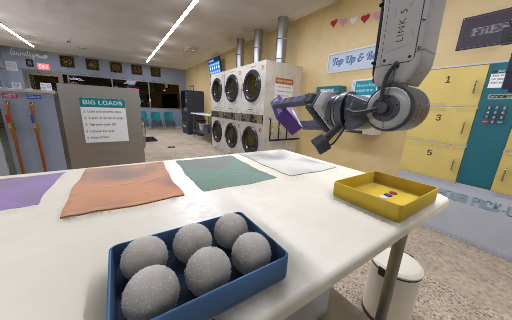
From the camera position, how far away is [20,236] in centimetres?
40.9

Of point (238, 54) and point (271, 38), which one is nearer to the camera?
point (271, 38)

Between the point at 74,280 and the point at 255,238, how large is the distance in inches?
11.18

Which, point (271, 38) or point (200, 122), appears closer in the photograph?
point (271, 38)

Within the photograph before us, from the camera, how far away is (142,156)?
269.4 centimetres

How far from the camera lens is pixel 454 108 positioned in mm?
1909

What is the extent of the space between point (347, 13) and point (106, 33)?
562.5cm

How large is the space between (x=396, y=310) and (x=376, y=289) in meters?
0.12

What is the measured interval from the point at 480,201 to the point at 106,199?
2.75 m

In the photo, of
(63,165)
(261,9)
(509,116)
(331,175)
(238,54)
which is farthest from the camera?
(238,54)

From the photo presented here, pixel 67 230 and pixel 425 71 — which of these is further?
pixel 67 230

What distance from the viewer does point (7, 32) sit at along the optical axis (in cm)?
542.7

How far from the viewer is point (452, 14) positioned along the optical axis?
7.057 feet

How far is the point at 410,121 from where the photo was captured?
281 millimetres

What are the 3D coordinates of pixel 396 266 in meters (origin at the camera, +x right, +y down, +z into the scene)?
(0.532, 0.403, 0.777)

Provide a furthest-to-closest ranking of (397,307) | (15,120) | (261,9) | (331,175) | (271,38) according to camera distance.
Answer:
(271,38), (261,9), (15,120), (397,307), (331,175)

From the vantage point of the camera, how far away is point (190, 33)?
193.06 inches

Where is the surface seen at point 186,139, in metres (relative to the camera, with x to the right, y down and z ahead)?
(-2.416, -0.713, 7.144)

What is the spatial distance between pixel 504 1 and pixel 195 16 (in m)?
4.22

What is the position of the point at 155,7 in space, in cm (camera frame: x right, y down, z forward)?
(-178.6, -271.1, 365.2)

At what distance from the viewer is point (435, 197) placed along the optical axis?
0.64 m

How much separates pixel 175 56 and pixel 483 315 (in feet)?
28.71

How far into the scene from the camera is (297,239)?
0.44 m
